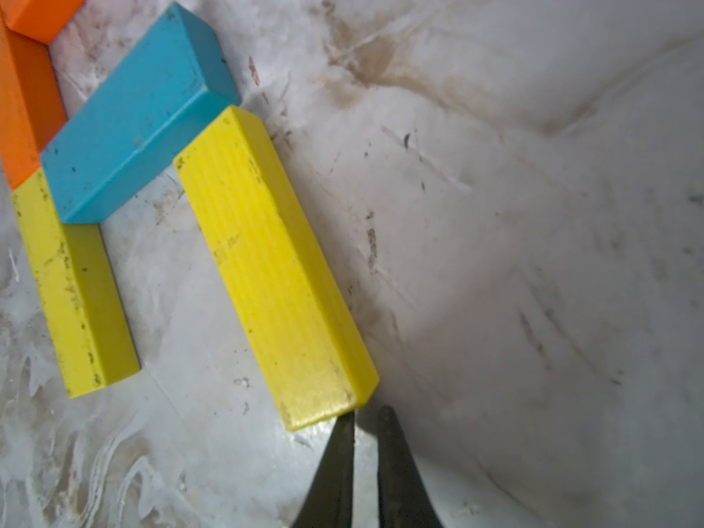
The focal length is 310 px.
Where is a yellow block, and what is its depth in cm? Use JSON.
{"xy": [316, 365], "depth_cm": 8.7}
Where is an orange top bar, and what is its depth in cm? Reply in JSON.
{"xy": [27, 113], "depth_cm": 12.8}
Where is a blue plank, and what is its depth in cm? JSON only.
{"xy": [168, 89], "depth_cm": 9.9}
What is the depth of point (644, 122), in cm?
6.9
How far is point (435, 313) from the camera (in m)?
0.089
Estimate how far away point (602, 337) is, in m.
0.075
